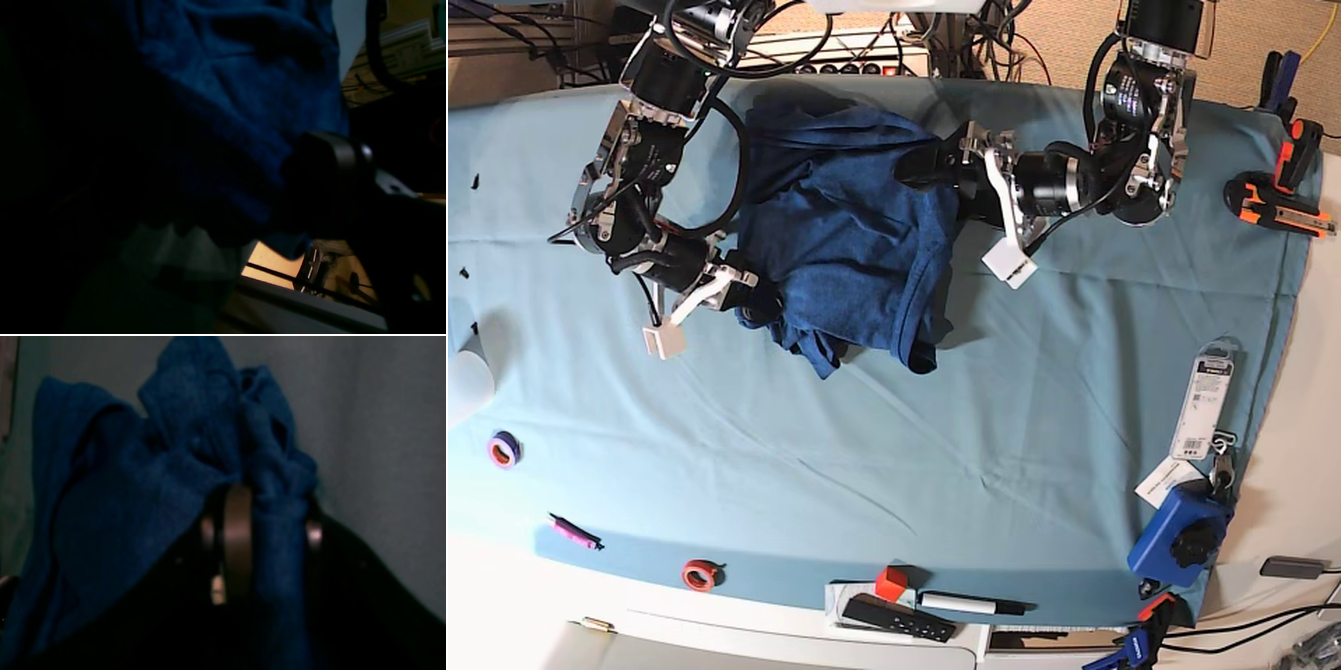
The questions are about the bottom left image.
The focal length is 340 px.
Checking: how far is the spot at (398, 362) from my camera right now in centimetres?
About 10.5 cm.

What depth would a depth sensor at the camera report for the spot at (405, 571) in centimetres?
Estimated at 9.7 cm.

I need to know: is the spot at (437, 573) nearer the camera than the spot at (222, 438) is? Answer yes or no.
Yes.

What depth would a depth sensor at the camera report for the spot at (434, 511) in centimetres?
The spot at (434, 511) sits about 9.3 cm away.

Estimate the camera's range to the spot at (444, 557). I need it in centimetres.
Maybe 9.0 cm.

Is the spot at (434, 555) less than 19 cm from the camera? Answer yes or no.
Yes.

The spot at (444, 557) to the spot at (434, 511), how far in centimetres?
~1.4 cm

